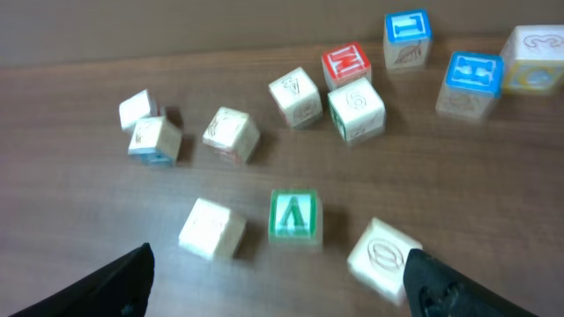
The approach-axis offset between the TCP and the whitish wooden cube located at (376, 260) is 4.8 cm.
The forward offset of the red-marked cube located at (347, 66) from the gripper's fingertips along the tool axis is 15.5 cm.
Along its own axes, the gripper should go toward the red-marked cube located at (347, 66) by 5.1 cm to the right and 4.4 cm up.
Relative to my fingers, the whitish wooden cube located at (376, 260) is on my right.
